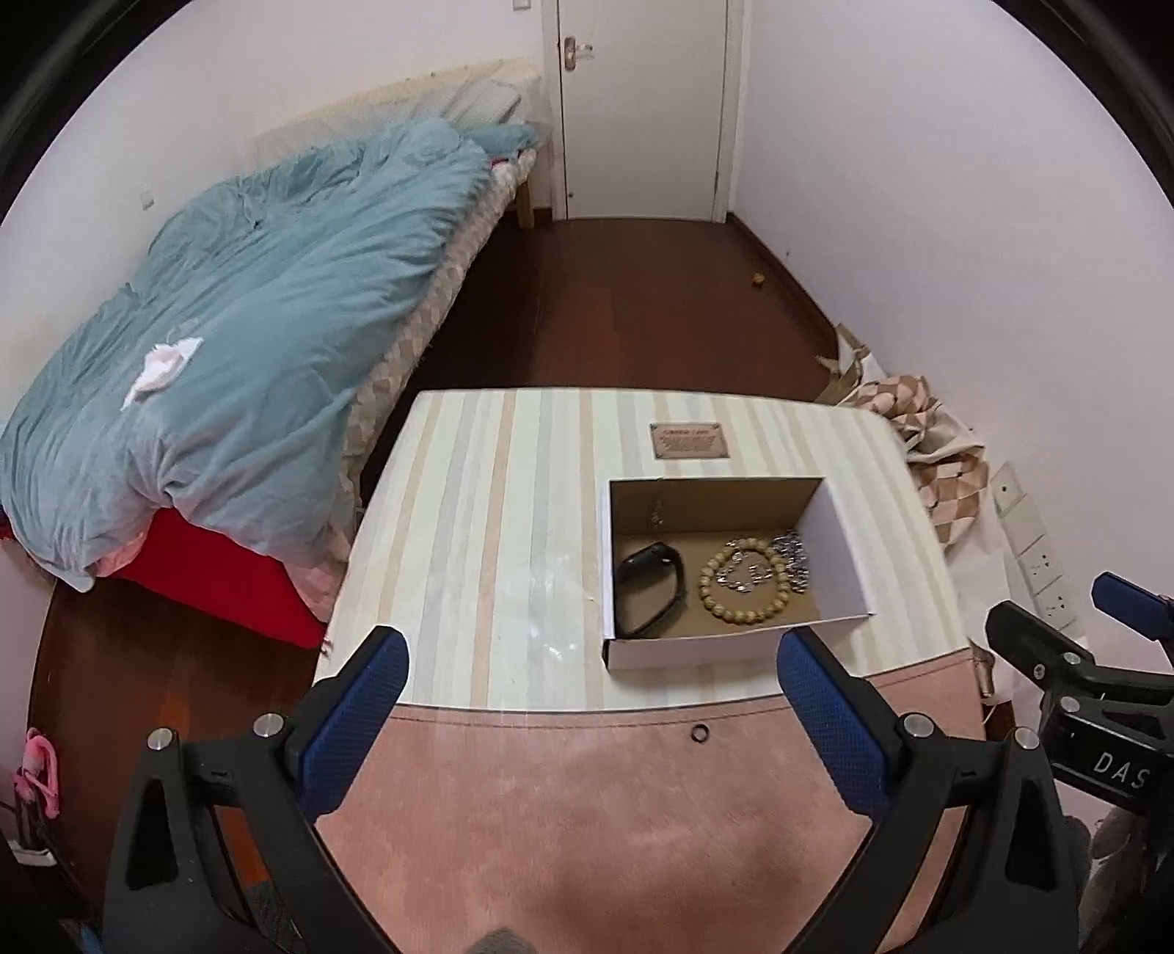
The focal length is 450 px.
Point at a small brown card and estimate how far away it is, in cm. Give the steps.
Location: (674, 442)
Edges: (652, 441), (725, 440)
Apparent size = √((725 − 652)² + (441 − 440)²) = 73 px
Physical size ≈ 7.5 cm
Distance = focal length × physical size / apparent size = 450 × 7.5 / 73 = 46.2 cm
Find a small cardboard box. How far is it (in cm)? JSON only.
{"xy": [695, 514], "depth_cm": 35.2}
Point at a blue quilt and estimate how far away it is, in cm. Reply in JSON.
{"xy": [295, 266], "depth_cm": 48.3}
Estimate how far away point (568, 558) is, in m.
0.364
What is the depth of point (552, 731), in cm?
28.0
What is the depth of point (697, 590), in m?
0.343
